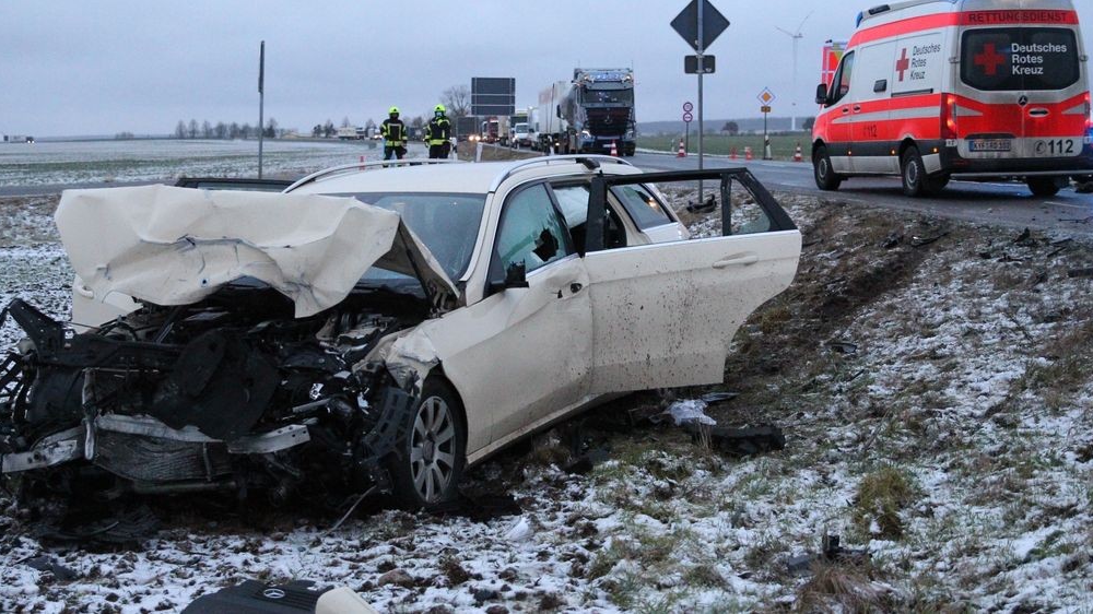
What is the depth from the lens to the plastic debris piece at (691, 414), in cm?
747.3
